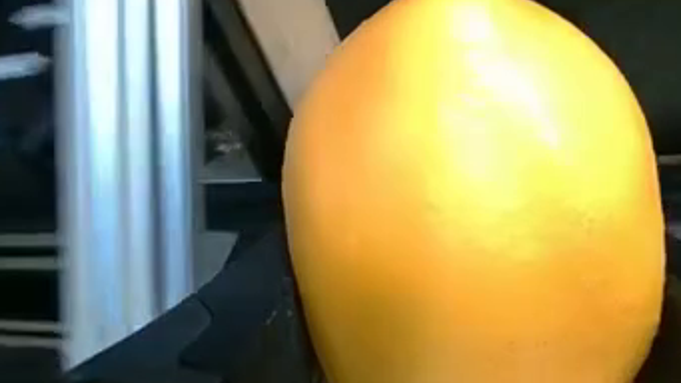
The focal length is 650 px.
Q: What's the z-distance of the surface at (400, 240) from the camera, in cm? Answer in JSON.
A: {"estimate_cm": 7.4}
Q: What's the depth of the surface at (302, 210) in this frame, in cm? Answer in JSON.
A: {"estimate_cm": 8.4}
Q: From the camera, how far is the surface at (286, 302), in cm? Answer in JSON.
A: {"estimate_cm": 8.0}
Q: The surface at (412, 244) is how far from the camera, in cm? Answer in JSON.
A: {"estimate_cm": 7.3}
